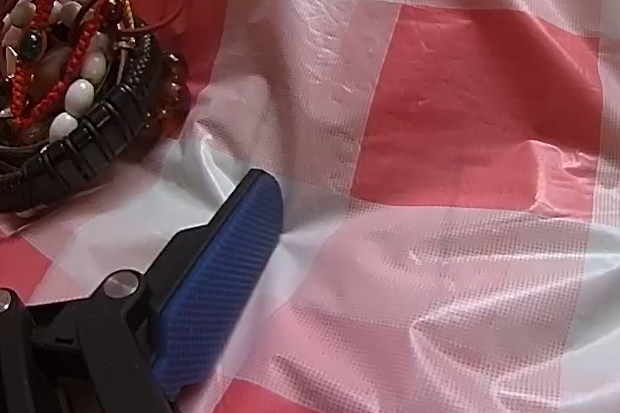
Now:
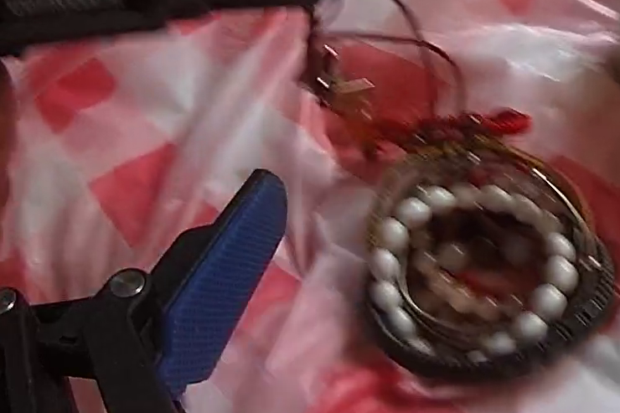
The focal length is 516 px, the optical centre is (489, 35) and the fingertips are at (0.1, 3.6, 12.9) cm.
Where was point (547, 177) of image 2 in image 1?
out of view
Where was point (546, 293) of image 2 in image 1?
[77, 87]
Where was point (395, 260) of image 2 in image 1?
out of view
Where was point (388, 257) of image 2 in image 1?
out of view
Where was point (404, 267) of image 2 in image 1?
out of view
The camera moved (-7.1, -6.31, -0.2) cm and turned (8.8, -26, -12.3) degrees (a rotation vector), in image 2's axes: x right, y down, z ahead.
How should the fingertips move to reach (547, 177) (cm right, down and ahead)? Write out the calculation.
Same point in image 1: out of view, so can't triangulate
Estimated depth ≈ 16.8 cm
Right of the camera ≈ 1.9 cm
Down from the camera ≈ 4.8 cm
Offset = (right, down, depth) − fingertips = (1.9, 4.8, 16.8) − (0.1, 3.6, 12.9) = (1.8, 1.2, 3.9) cm
Between the fingers? no
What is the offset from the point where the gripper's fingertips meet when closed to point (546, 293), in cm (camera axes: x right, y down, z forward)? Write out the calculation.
Same point in image 1: (77, 87)
Lens distortion: too large to triangulate
Estimated depth ≈ 13.7 cm
Right of the camera ≈ 1.7 cm
Down from the camera ≈ 7.6 cm
Offset = (right, down, depth) − fingertips = (1.7, 7.6, 13.7) − (0.1, 3.6, 12.9) = (1.6, 4.0, 0.8) cm
Between the fingers? no
